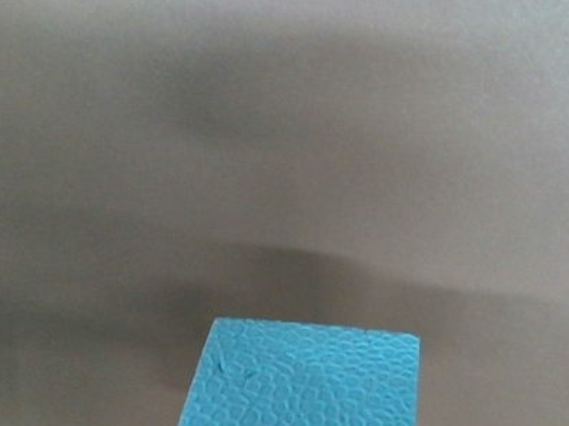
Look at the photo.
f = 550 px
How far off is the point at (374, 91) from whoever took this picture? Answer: The camera is 0.203 m from the point at (374, 91).
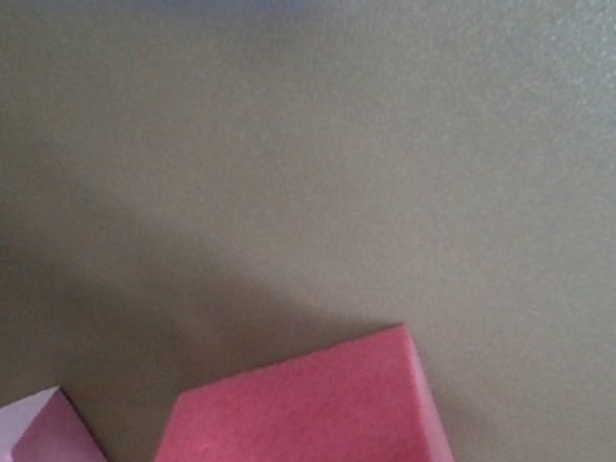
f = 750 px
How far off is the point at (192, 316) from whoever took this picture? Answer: The camera is 0.182 m from the point at (192, 316).
